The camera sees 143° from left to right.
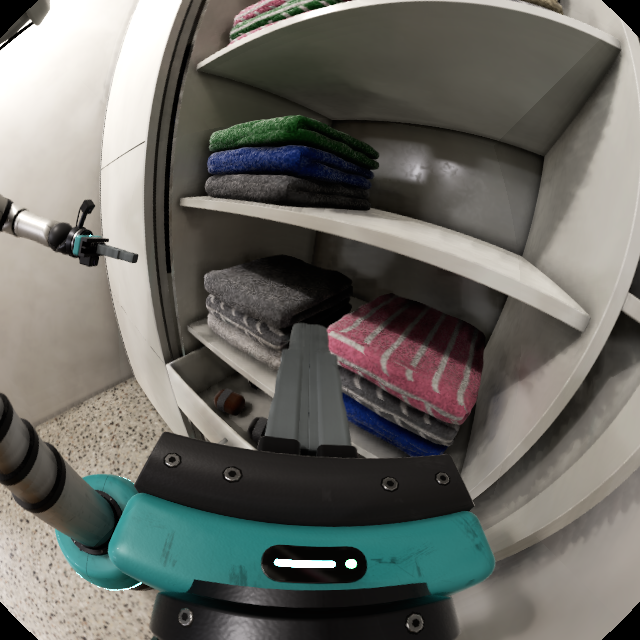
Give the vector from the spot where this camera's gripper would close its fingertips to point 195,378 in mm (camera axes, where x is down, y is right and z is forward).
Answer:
(158, -350, 497)

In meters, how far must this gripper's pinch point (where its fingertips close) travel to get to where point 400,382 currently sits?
0.22

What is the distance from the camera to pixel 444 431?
1.033ft

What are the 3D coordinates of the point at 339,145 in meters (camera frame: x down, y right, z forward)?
(-0.291, 0.033, 0.360)

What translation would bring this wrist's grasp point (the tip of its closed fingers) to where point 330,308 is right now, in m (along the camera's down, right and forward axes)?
(-0.036, 0.031, 0.419)

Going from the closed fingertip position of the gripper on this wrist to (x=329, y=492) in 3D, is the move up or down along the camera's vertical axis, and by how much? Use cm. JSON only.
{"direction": "down", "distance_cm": 2.8}

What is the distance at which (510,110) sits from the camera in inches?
10.99

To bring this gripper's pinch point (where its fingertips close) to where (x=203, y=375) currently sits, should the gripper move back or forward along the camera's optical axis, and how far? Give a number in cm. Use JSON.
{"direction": "forward", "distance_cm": 52.1}

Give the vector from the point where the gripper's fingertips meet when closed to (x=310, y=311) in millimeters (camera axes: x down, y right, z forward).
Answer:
(-27, -12, 344)

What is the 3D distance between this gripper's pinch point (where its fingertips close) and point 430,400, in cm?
23.4

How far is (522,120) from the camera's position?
291 mm

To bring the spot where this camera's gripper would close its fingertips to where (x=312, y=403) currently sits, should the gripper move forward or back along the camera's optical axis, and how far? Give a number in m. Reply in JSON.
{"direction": "back", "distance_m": 0.075}

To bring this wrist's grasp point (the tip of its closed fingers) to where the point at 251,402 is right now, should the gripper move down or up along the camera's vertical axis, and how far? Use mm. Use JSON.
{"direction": "down", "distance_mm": 231}

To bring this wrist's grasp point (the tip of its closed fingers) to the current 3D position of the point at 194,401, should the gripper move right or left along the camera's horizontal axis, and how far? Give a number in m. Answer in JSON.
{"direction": "left", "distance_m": 0.278}

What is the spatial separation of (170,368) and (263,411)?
0.28 meters

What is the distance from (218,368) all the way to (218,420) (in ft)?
0.96

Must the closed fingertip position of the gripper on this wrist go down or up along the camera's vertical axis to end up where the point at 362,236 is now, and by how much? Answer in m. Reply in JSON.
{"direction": "up", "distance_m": 0.100}

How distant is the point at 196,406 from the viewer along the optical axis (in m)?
0.52

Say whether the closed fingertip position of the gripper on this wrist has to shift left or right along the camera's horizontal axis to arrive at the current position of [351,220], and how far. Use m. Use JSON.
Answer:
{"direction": "right", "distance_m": 0.046}

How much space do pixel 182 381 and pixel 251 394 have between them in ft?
0.81
